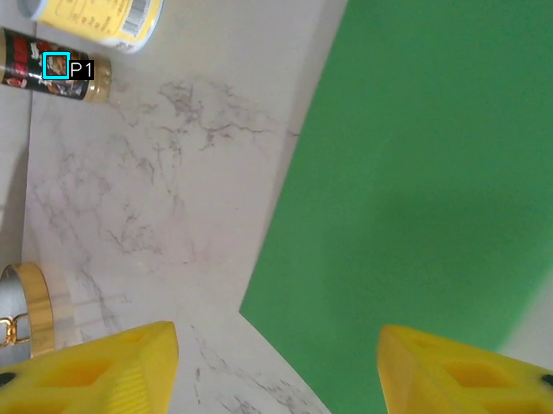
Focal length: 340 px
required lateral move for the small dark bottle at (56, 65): left
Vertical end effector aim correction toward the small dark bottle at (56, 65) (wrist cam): up
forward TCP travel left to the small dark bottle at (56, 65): 18.7 centimetres
